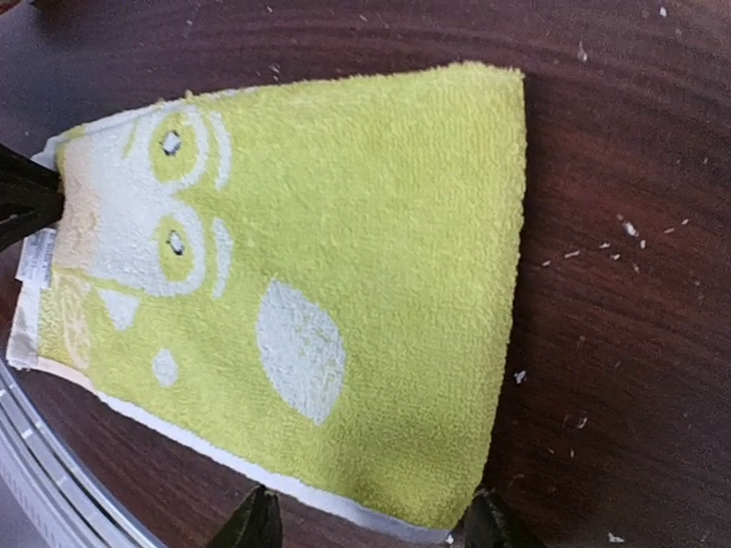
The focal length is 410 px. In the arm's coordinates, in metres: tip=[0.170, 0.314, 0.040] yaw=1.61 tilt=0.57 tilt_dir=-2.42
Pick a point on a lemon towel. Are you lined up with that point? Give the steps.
Lemon towel: at (281, 289)
Spot straight below the gripper: (387, 487)
Gap right in the picture ~ -0.031 m
Gap up in the picture ~ 0.054 m
Picture right, in the arm's axes = (cos(yaw), sin(yaw)) = (cos(1.61), sin(1.61)) = (-0.039, 0.999)
Picture up, in the arm's axes = (-sin(yaw), cos(yaw)) = (-0.999, -0.039)
Move = gap right * picture right + gap up * picture up = -0.031 * (-0.039, 0.999) + 0.054 * (-0.999, -0.039) = (-0.053, -0.033) m
New position = tip + move = (0.170, 0.314) + (-0.053, -0.033) = (0.117, 0.281) m
Distance to move = sqrt((-0.053)**2 + (-0.033)**2) = 0.062 m
Lined up (within 0.02 m)? 0.062 >= 0.02, so no
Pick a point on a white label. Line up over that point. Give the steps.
White label: at (34, 271)
Spot straight below the gripper: (387, 487)
Gap right in the picture ~ -0.195 m
Gap up in the picture ~ 0.069 m
Picture right, in the arm's axes = (cos(yaw), sin(yaw)) = (cos(1.61), sin(1.61)) = (-0.039, 0.999)
Picture up, in the arm's axes = (-sin(yaw), cos(yaw)) = (-0.999, -0.039)
Move = gap right * picture right + gap up * picture up = -0.195 * (-0.039, 0.999) + 0.069 * (-0.999, -0.039) = (-0.061, -0.197) m
New position = tip + move = (0.170, 0.314) + (-0.061, -0.197) = (0.109, 0.117) m
Distance to move = sqrt((-0.061)**2 + (-0.197)**2) = 0.206 m
Lined up to begin with (within 0.02 m)? 0.206 >= 0.02, so no
